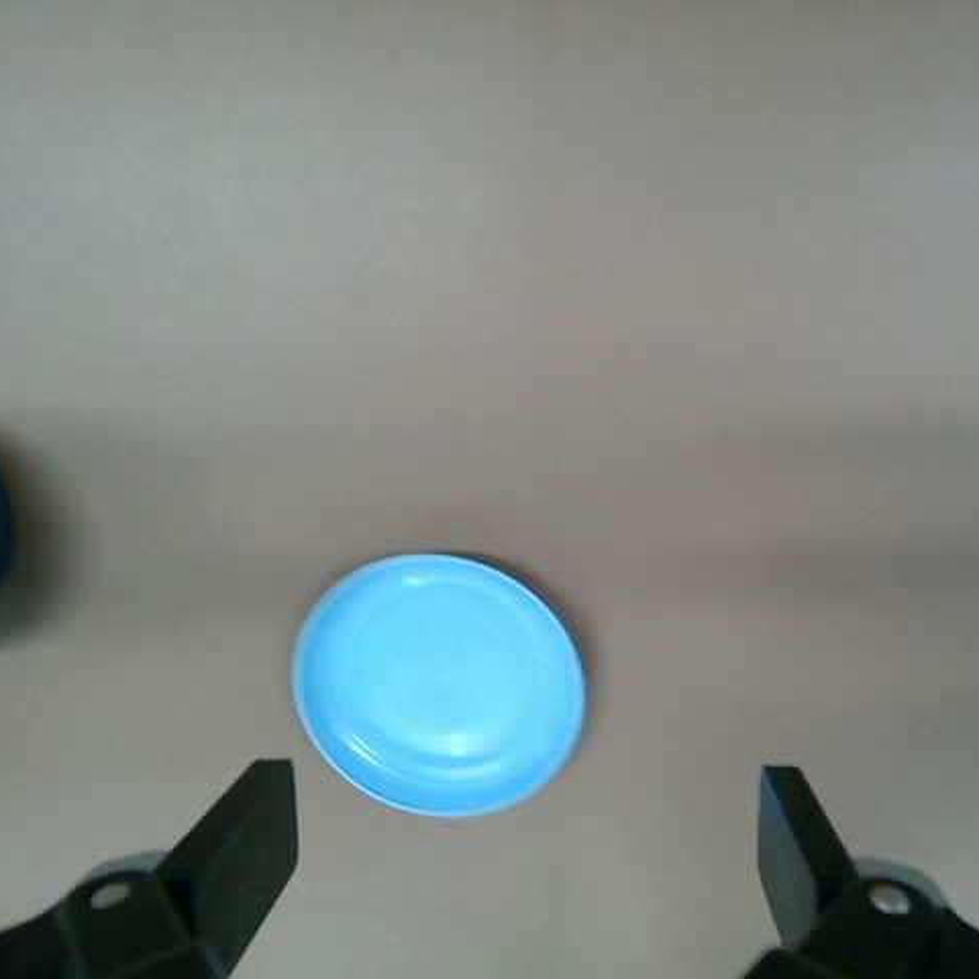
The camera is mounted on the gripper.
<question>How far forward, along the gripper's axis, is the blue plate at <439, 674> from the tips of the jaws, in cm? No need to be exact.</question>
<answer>38 centimeters in the pointing direction.</answer>
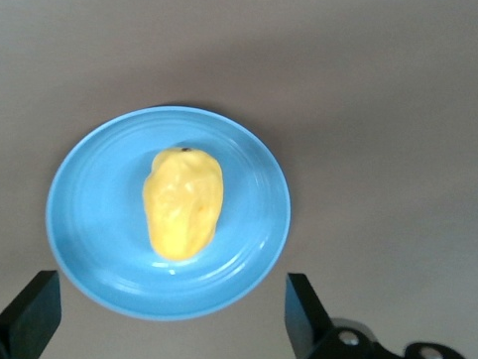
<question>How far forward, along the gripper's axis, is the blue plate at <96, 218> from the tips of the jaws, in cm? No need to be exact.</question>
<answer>16 centimeters in the pointing direction.</answer>
